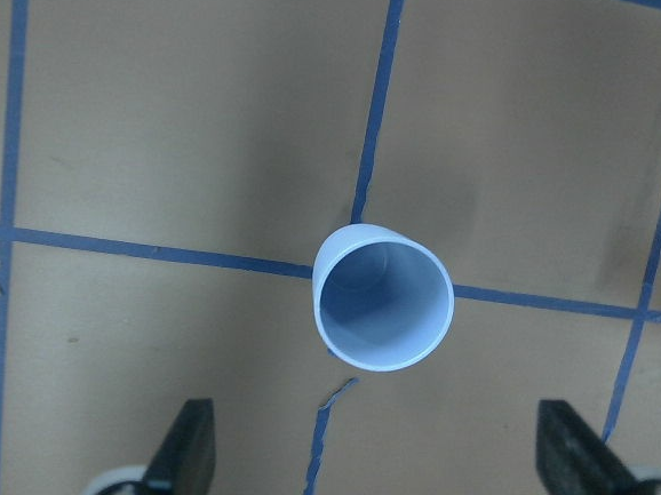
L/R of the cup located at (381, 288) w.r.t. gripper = right
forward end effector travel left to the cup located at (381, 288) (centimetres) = 23.4
